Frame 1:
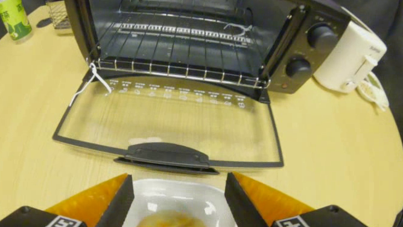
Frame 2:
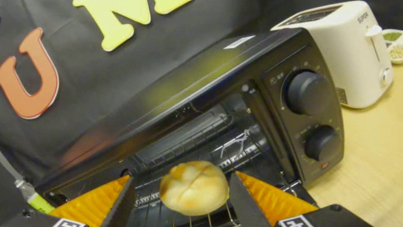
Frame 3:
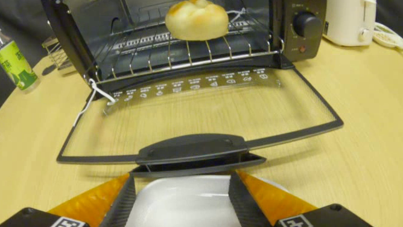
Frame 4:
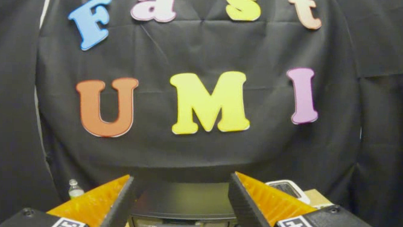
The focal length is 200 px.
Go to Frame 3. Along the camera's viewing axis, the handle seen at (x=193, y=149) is 13.4 cm out.
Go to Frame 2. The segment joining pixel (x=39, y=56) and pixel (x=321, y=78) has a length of 74.7 cm.
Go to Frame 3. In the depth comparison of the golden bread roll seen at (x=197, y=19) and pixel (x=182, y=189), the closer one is pixel (x=182, y=189).
